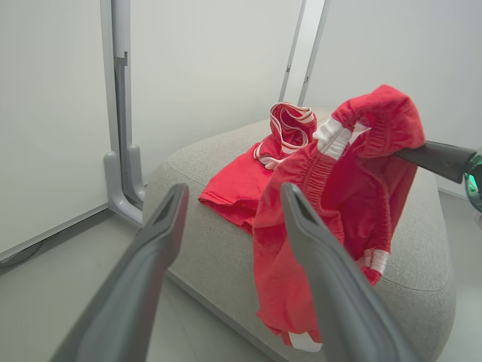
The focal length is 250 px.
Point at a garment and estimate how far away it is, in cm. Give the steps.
Pixel: (230, 196)
Edge pixels: (223, 217), (296, 106)
Apparent size = √((296 − 223)² + (217 − 106)²) = 133 px
True size ≈ 22.6 cm
Depth = focal length × true size ÷ apparent size = 250 × 22.6 ÷ 133 = 42.5 cm
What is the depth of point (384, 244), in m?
0.209
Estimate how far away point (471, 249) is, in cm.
101.5
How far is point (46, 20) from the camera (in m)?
0.450
